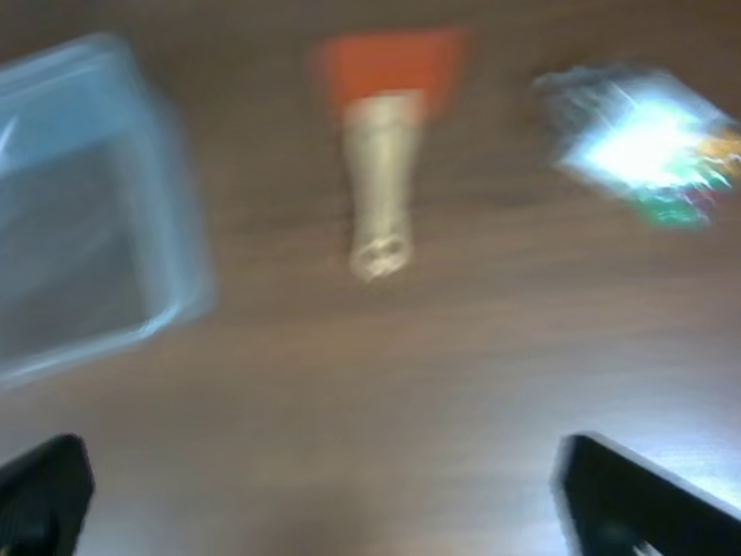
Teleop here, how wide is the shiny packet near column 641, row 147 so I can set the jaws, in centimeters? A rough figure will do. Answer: 10 centimeters.
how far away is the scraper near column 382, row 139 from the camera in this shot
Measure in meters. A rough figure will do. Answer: 0.37 meters.
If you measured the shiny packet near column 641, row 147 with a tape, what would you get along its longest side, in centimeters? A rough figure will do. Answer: 14 centimeters.
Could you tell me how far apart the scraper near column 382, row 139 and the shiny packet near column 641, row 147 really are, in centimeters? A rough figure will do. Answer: 17 centimeters.
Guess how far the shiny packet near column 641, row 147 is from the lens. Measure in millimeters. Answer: 327 millimeters.
